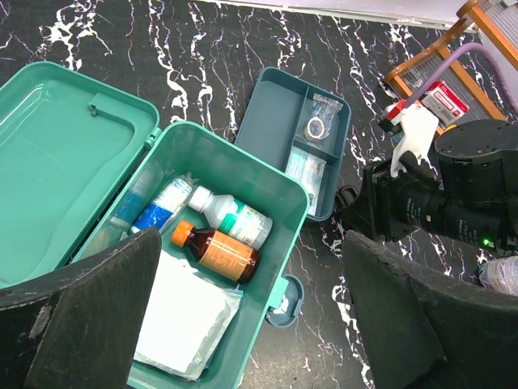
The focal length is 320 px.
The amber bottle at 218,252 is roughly 4.1 centimetres across.
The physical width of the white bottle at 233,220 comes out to 4.2 centimetres.
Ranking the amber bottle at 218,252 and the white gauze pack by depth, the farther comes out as the amber bottle.
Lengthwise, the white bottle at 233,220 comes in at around 9.9 centimetres.
